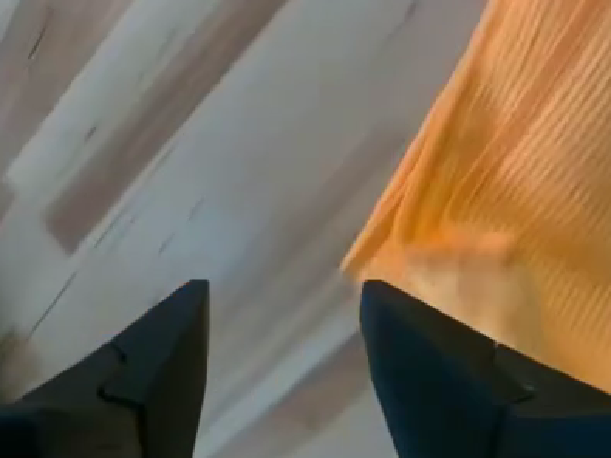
How far are you from the yellow towel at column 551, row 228? Measure from the fingertips. [cm] Answer: approximately 7.5cm
